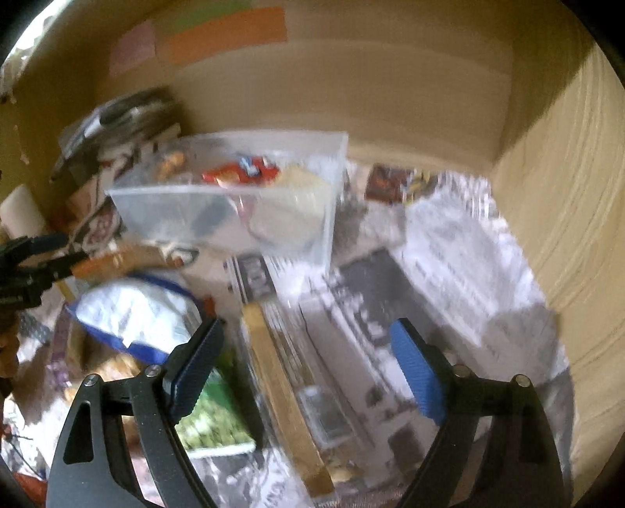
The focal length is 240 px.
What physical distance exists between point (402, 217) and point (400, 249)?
0.193ft

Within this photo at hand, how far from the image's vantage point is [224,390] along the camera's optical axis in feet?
0.378

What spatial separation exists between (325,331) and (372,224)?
0.135 meters

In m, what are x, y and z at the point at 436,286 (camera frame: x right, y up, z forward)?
(0.115, -0.025, 0.190)

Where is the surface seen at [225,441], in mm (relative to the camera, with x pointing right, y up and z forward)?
(-41, -94, 93)

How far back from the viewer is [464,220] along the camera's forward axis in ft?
0.852

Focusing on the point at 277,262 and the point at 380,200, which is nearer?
the point at 277,262

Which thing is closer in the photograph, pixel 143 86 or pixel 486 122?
pixel 486 122

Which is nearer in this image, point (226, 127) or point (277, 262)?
point (277, 262)

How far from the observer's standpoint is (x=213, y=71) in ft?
0.865

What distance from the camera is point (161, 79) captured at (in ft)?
0.892

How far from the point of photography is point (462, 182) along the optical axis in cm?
29.1

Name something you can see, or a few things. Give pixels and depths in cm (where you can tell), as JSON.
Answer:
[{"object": "green pea bag", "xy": [211, 422], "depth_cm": 9.9}, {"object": "long yellow-edged pack", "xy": [285, 395]}]

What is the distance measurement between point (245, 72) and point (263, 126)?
9.3 centimetres

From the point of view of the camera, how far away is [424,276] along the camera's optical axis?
200mm

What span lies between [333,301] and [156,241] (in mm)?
210

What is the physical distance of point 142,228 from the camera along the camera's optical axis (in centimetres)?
23.5

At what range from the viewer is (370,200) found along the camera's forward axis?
0.941 feet
